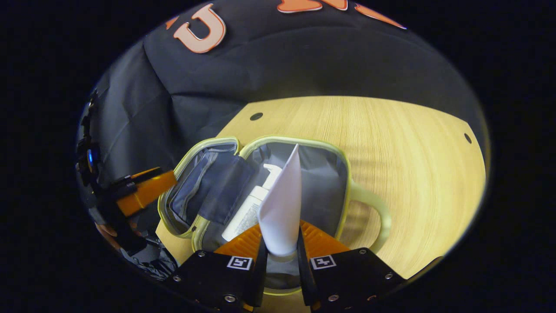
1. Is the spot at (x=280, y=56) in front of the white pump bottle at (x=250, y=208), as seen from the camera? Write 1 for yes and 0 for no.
0
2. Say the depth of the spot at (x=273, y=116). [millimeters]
449 millimeters
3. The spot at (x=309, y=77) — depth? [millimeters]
356 millimeters
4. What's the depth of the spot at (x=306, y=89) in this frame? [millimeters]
410 millimeters
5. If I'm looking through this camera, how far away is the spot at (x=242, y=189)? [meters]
0.260 meters
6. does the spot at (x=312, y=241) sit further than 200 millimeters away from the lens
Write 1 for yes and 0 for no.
0
